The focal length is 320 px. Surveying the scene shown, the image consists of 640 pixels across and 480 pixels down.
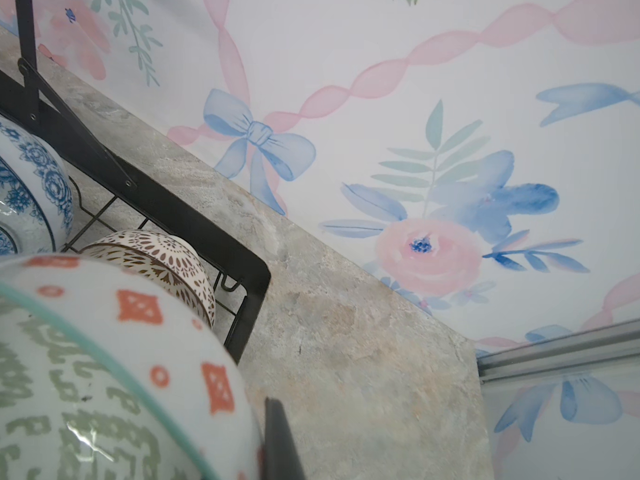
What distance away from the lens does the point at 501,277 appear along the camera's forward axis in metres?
0.473

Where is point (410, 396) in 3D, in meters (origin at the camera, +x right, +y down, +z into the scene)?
(0.108, 0.185, 0.431)

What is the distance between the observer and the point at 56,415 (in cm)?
10.3

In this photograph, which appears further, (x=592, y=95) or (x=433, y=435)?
(x=433, y=435)

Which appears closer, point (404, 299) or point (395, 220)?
point (395, 220)

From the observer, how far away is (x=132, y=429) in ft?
0.363

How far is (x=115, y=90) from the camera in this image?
34.7 cm

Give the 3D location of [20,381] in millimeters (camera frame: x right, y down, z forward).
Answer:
(-109, 49, 95)

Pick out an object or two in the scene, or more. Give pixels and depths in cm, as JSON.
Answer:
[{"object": "lattice bowl", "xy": [155, 255], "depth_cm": 17.9}]

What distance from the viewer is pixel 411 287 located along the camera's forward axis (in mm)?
512

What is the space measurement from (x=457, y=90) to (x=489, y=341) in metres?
0.395

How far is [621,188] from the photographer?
37.1 cm

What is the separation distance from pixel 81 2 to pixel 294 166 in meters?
0.285

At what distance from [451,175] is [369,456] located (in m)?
0.296

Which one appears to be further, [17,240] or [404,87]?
[404,87]

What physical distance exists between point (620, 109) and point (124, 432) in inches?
16.51

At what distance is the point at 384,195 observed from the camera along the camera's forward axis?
409mm

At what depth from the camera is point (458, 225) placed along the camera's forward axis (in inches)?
16.74
